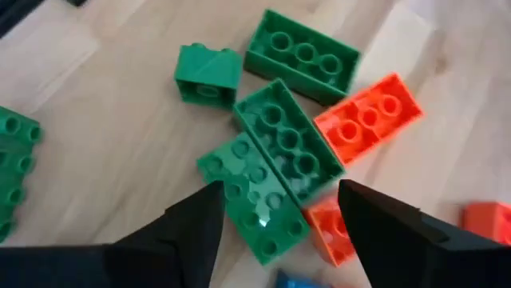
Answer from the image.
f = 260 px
After an up-down flip of the picture, where would the long green block at <289, 143> sit relative to the orange-red block at <369, 118>: right or left?

left

Is it accurate to tell a viewer of this photo that the long green block at <289, 143> sits on the left side of the orange-red block at <369, 118>?

yes

